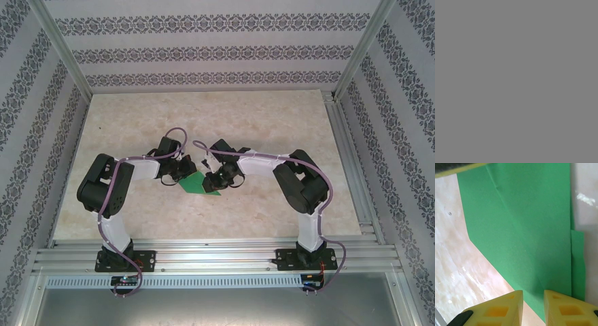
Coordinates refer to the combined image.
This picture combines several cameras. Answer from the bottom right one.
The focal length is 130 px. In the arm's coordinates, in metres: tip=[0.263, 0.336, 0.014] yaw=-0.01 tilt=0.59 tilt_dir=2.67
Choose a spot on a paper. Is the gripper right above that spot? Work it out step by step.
Paper: at (526, 224)
Spot straight below the gripper: (537, 293)
Error right in the image: about -0.006 m
Error up in the image: about 0.050 m
Image right, in the arm's axes = (cos(yaw), sin(yaw)) = (cos(-0.01), sin(-0.01)) = (1.000, -0.010)
Image up, in the arm's axes = (-sin(yaw), cos(yaw)) = (0.010, 1.000)
Move = error right * image right + error up * image up = -0.006 * (1.000, -0.010) + 0.050 * (0.010, 1.000) = (-0.005, 0.050) m
Target = tip + move = (0.263, 0.336) + (-0.005, 0.050) = (0.258, 0.386) m
Length of the move = sqrt((-0.005)^2 + 0.050^2) = 0.050 m
Lined up (within 0.02 m)? 0.050 >= 0.02, so no
